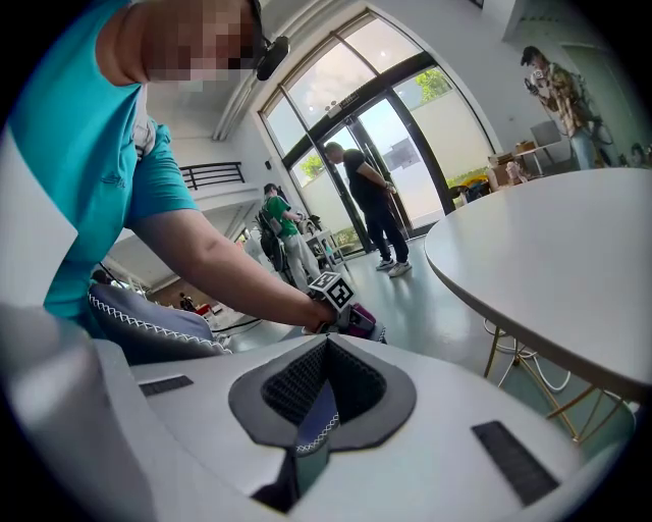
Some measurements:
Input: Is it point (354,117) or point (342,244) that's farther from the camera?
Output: point (342,244)
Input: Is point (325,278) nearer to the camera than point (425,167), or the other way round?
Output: point (325,278)
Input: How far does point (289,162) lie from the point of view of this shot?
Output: 3.15 metres
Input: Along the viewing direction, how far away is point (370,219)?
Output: 1.62 metres
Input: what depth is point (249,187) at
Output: 3.55 metres
